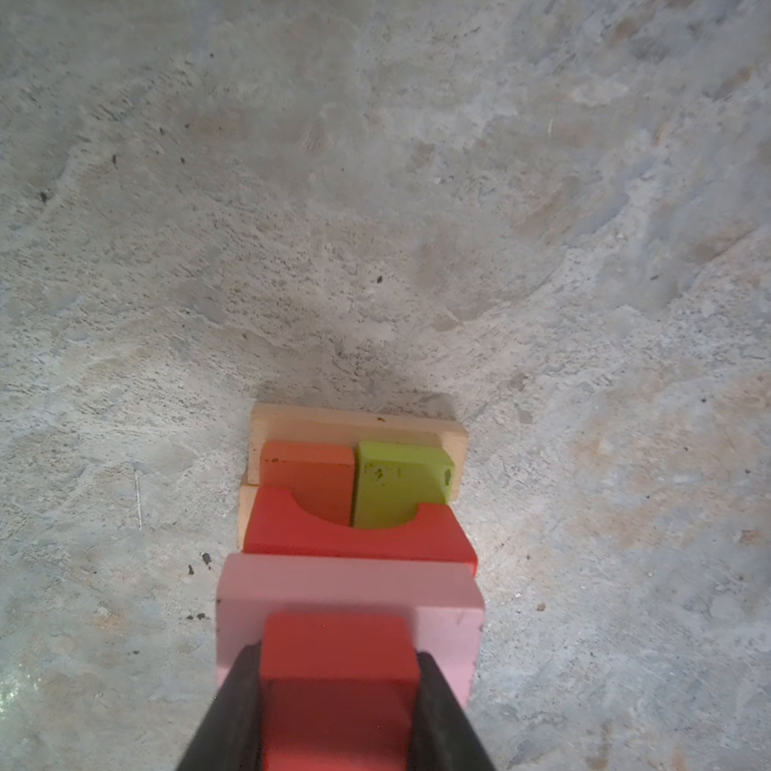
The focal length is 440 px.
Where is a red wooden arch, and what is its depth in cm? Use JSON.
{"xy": [441, 538], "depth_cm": 11.8}
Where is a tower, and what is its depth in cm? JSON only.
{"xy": [352, 545], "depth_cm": 11.0}
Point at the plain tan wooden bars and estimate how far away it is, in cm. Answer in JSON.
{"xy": [352, 424], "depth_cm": 14.7}
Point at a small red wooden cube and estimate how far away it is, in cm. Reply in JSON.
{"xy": [336, 726], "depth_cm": 8.0}
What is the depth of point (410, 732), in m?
0.08
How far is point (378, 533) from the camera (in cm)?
11.7
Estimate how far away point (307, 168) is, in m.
0.14
